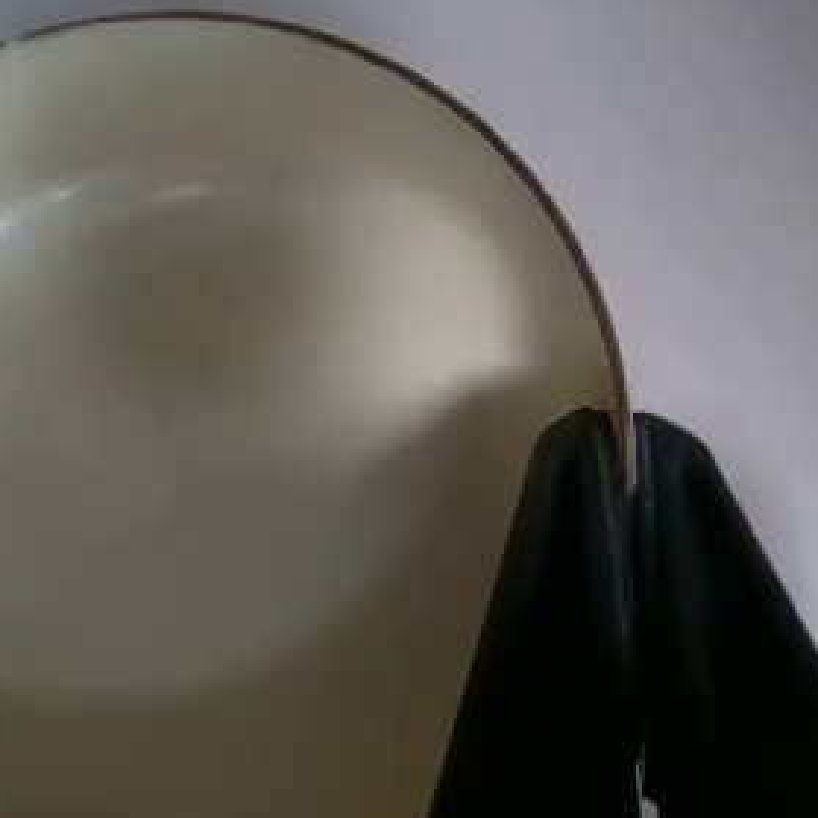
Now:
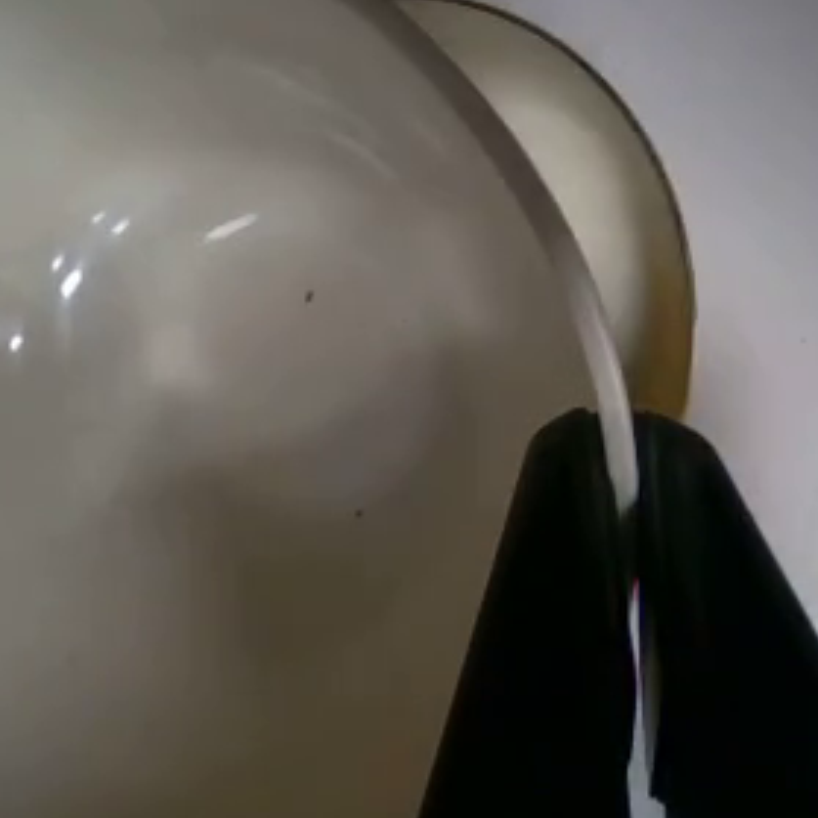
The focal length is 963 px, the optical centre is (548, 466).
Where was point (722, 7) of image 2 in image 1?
[685, 89]
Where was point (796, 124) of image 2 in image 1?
[762, 248]
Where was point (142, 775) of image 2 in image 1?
out of view
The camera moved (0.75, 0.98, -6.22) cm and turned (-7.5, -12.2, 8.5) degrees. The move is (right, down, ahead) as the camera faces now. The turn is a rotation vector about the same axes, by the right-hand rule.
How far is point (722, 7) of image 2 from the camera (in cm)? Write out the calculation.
Same point in image 1: (685, 89)
Lens distortion: small
With the camera's turn undone = (685, 89) rotated by (7.5, 12.2, -8.5) degrees = (845, -124)
Shift in y = -124 - 7 = -131 px
Pixels from centre = -124 - 466 = -590 px
Depth = (focal length * move down - pixels from centre * move ahead) / shift = (963 * 0.98 - (-590) * (-6.22)) / (-131) = (943.74 - 3669.8) / (-131) = -2726.06 / (-131) = 20.8 cm
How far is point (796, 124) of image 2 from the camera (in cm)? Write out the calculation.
Same point in image 1: (762, 248)
Lens distortion: small
With the camera's turn undone = (762, 248) rotated by (7.5, 12.2, -8.5) degrees = (956, 40)
Shift in x = 956 - 796 = 160 px
Pixels from centre = 956 - 548 = 408 px
Depth = (focal length * move right - pixels from centre * move ahead) / shift = (963 * 0.75 - 408 * (-6.22)) / 160 = (722.25 - (-2537.76)) / 160 = 3260.01 / 160 = 20.4 cm
